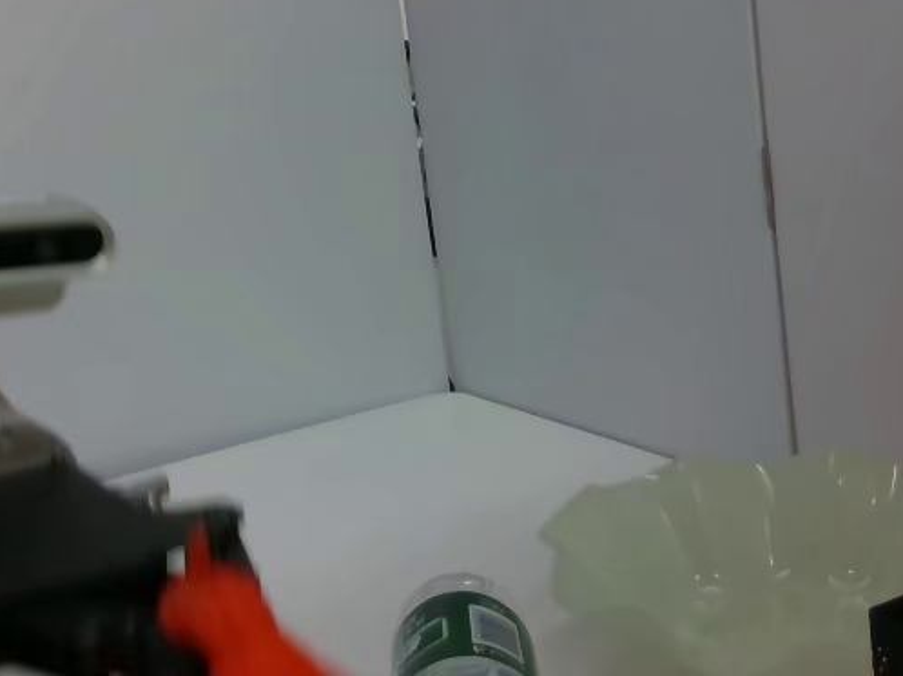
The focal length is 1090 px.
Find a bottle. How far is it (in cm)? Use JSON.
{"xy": [468, 635], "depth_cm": 42.1}
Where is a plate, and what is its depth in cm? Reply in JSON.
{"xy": [749, 530], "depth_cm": 55.6}
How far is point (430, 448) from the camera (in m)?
0.861
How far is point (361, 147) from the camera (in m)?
0.974
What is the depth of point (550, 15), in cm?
78.9
